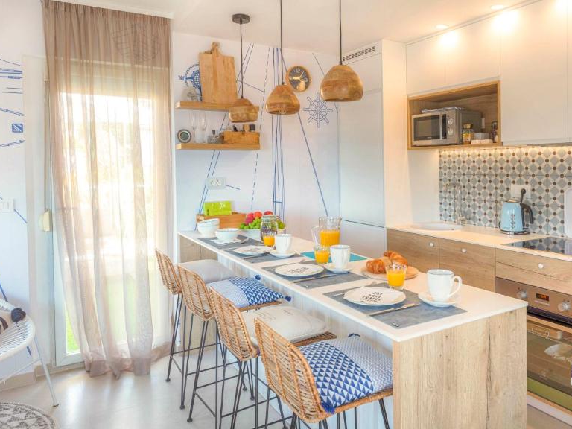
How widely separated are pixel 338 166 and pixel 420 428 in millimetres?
3223

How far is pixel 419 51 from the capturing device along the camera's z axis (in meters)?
3.86

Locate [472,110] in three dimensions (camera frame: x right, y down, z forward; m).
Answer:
(1.49, -0.83, 3.72)

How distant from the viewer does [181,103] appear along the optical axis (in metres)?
3.64

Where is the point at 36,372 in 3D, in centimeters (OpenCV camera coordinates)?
(-177, 112, 348)

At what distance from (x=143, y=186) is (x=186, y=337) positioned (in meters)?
1.22

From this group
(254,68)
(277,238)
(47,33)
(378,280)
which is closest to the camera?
(378,280)

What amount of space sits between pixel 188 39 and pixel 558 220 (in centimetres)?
310

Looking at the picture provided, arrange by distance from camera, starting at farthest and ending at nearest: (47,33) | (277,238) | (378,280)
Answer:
1. (47,33)
2. (277,238)
3. (378,280)

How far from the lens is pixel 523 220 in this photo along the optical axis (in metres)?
3.39

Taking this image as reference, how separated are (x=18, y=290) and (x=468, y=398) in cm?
304

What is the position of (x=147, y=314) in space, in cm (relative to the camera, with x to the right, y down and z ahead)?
(-104, 75, 364)

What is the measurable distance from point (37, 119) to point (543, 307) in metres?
3.53

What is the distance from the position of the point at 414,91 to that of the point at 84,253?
2.86 m

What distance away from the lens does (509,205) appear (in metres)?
3.38

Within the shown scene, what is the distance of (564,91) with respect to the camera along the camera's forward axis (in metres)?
2.82

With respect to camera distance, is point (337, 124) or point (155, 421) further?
point (337, 124)

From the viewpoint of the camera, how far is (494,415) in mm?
1708

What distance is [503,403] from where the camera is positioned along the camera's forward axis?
68.0 inches

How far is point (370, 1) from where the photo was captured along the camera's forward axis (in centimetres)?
308

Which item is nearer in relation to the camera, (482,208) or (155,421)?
(155,421)

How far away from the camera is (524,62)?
3035 millimetres

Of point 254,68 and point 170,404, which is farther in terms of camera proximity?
point 254,68
